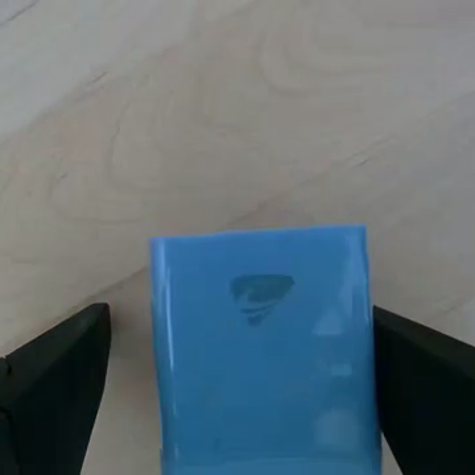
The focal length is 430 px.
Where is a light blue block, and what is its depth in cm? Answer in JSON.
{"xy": [264, 327], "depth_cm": 8.3}
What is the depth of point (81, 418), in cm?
8.5
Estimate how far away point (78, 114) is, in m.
0.108
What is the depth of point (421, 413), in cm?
7.7
